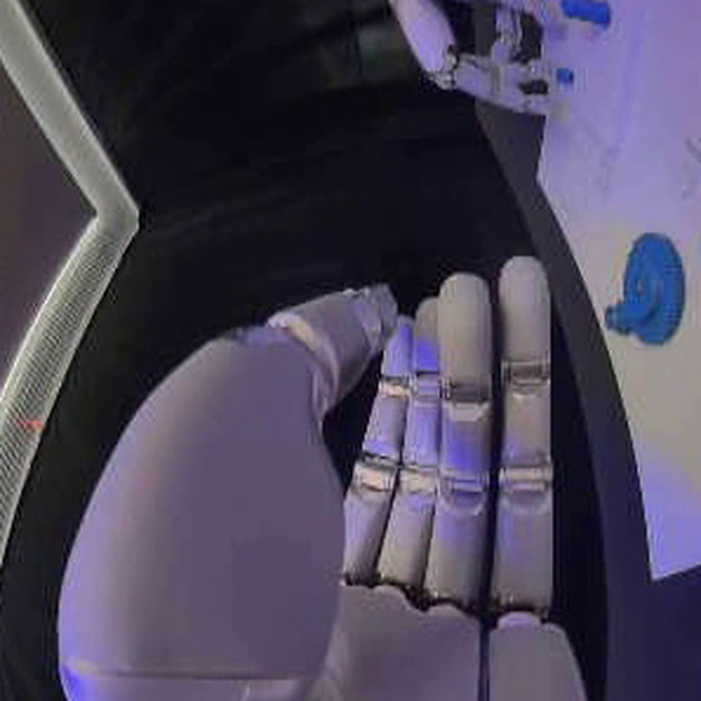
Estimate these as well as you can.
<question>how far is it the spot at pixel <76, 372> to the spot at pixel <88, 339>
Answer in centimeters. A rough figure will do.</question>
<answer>11cm.</answer>
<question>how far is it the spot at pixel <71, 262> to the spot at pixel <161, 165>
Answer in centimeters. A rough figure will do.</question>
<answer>45cm.</answer>
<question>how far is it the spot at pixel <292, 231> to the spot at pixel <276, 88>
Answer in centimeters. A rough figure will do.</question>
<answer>37cm.</answer>
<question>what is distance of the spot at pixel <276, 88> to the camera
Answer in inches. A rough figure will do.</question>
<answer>31in.</answer>
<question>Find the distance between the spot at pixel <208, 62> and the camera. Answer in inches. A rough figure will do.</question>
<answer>30in.</answer>
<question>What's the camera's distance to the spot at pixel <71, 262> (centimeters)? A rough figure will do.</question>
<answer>90cm.</answer>
